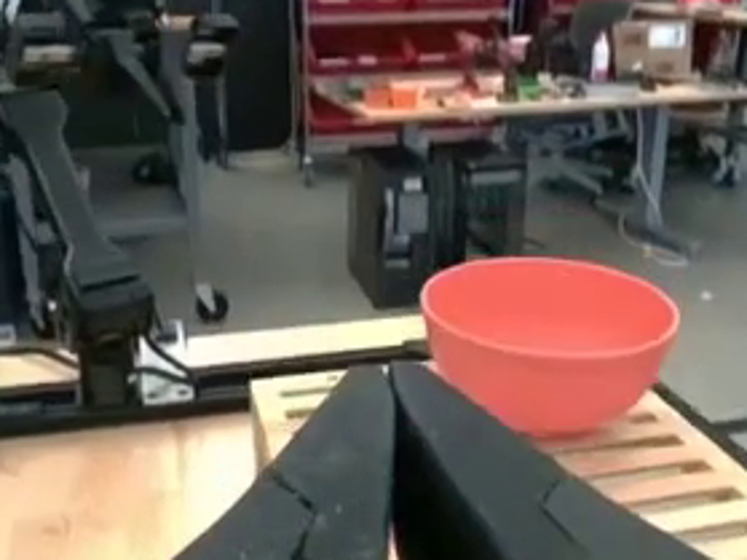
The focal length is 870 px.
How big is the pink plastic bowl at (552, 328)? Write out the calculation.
Actual size ~ 12.6 cm
Edge pixels: (432, 346), (668, 346)
Size in the image = 668 - 432 = 236 px
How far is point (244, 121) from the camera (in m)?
3.824
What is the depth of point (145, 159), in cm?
344.4
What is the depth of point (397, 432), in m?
0.087
